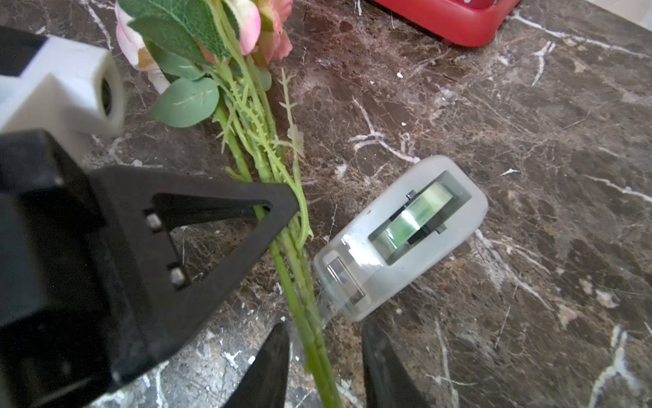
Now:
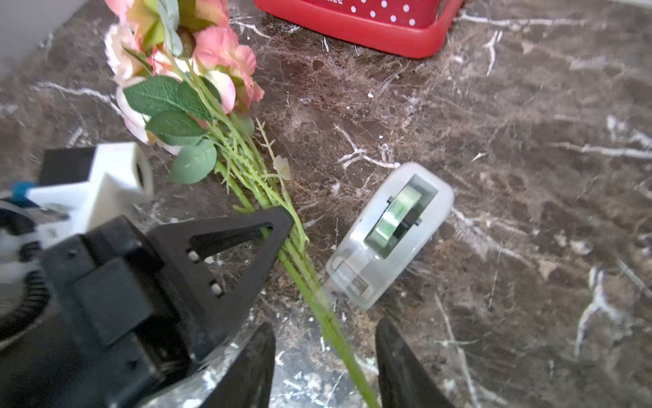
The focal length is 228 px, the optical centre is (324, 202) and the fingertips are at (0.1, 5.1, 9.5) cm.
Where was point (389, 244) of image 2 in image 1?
[399, 249]
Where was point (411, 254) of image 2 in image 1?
[425, 265]
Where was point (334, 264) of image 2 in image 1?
[326, 259]
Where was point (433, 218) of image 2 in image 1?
[461, 228]
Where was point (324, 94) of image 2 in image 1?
[347, 61]
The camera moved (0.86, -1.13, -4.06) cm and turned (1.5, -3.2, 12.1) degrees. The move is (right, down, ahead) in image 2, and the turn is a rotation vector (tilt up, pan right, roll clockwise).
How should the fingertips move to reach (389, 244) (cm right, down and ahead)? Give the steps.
Match in image 1: (399, 249)
Lens distortion: small
Corrected for the turn = (399, 249) rotated by (-1.5, 3.2, -12.1) degrees = (423, 238)
Parallax in x = 423 - 389 = 34 px
Pixels from centre = 423 - 324 = 99 px
Depth = (focal length * move right - pixels from centre * move ahead) / parallax = (228 * 0.86 - 99 * (-4.06)) / 34 = (196.08 - (-401.94)) / 34 = 598.02 / 34 = 17.6 cm
Right of the camera ~ 5.0 cm
Down from the camera ~ 3.0 cm
From the fingertips = (right, down, depth) - fingertips = (5.0, 3.0, 17.6) - (0.1, 5.1, 9.5) = (4.9, -2.1, 8.1) cm
Between the fingers? no
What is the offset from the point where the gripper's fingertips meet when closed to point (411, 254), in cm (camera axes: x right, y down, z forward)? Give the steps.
Match in image 1: (425, 265)
Lens distortion: small
Corrected for the turn = (425, 265) rotated by (-1.5, 3.2, -12.1) degrees = (453, 249)
Parallax in x = 453 - 411 = 42 px
Pixels from centre = 453 - 324 = 129 px
Depth = (focal length * move right - pixels from centre * move ahead) / parallax = (228 * 0.86 - 129 * (-4.06)) / 42 = (196.08 - (-523.74)) / 42 = 719.82 / 42 = 17.1 cm
Right of the camera ~ 6.5 cm
Down from the camera ~ 3.6 cm
From the fingertips = (right, down, depth) - fingertips = (6.5, 3.6, 17.1) - (0.1, 5.1, 9.5) = (6.4, -1.5, 7.6) cm
Between the fingers? no
